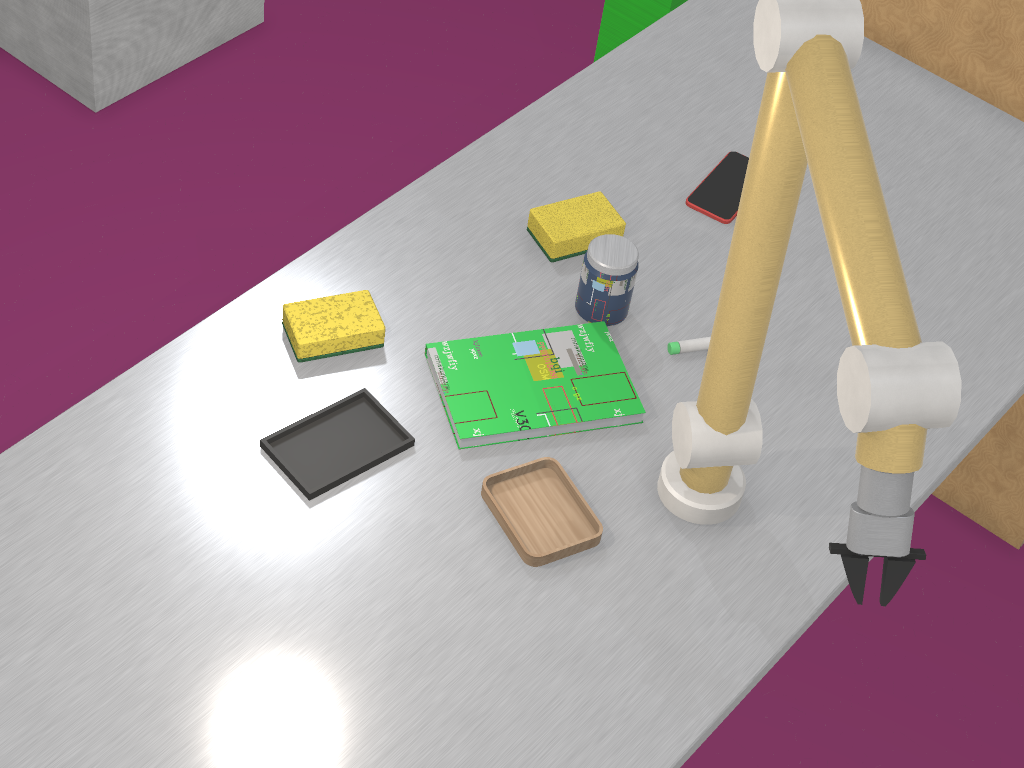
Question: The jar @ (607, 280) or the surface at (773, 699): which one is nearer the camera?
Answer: jar @ (607, 280)

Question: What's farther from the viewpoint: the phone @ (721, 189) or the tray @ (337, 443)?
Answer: phone

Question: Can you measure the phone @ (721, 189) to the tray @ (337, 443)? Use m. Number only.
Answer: 0.73

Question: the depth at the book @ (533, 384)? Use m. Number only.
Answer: 2.20

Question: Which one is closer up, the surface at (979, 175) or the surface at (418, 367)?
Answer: surface at (418, 367)

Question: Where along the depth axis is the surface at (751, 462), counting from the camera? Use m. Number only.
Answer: 2.05

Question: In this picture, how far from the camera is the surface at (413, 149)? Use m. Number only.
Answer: 3.77

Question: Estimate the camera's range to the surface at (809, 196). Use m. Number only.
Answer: 2.55

